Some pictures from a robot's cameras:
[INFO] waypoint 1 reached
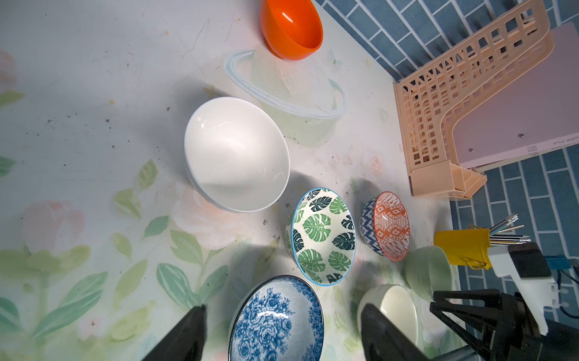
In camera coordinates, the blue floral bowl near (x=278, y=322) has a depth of 25.8 cm.
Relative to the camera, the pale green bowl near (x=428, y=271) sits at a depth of 40.7 cm.
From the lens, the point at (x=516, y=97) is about 49.3 cm away.
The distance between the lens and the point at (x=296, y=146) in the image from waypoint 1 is 34.2 cm.
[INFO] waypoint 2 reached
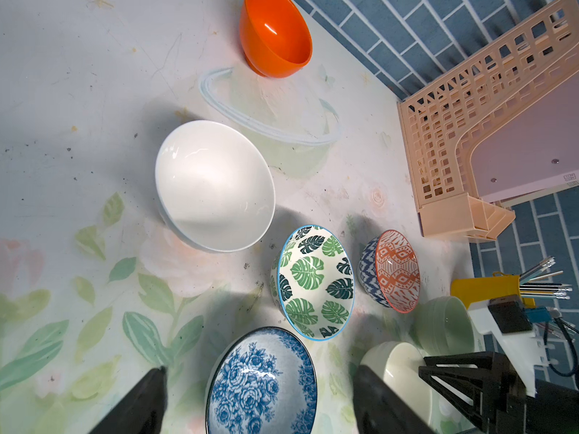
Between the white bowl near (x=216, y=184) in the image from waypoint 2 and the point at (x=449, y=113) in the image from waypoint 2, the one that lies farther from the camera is the point at (x=449, y=113) in the image from waypoint 2.
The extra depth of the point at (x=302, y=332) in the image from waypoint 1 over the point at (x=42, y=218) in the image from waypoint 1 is 8.5 cm.
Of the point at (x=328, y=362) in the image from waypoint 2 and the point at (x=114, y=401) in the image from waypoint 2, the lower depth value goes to the point at (x=114, y=401) in the image from waypoint 2.
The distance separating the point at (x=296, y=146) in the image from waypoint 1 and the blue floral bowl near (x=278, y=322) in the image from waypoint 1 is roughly 24.3 cm.
